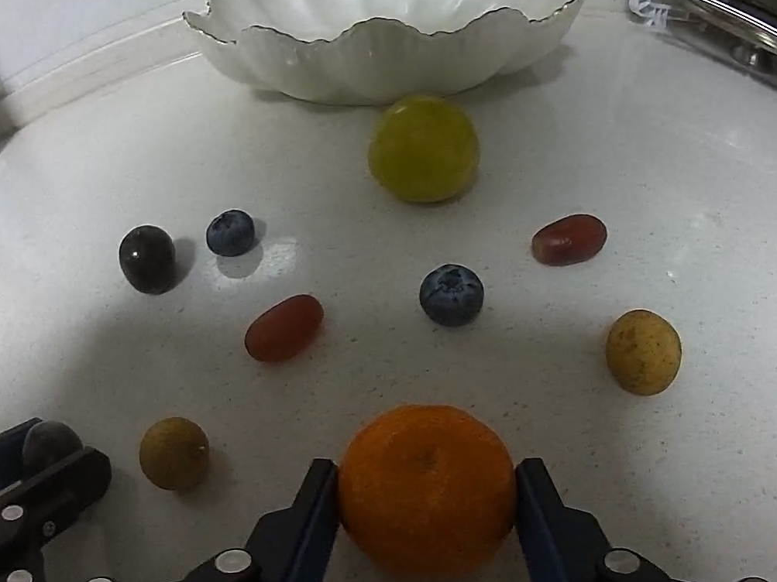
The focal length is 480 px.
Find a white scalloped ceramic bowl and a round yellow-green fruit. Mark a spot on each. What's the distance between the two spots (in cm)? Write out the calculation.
White scalloped ceramic bowl: pixel (391, 25), depth ≈ 18.5 cm
Round yellow-green fruit: pixel (426, 147), depth ≈ 18.0 cm
Offset in the image plane ≈ 7.0 cm
Depth offset = 18.5 - 18.0 = 0.5 cm
Distance = √(offset in the image plane² + depth offset²) = √(7.0² + 0.5²) = 7.0 cm
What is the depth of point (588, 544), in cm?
7.9
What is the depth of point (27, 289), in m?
0.193
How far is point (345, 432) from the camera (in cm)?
14.8
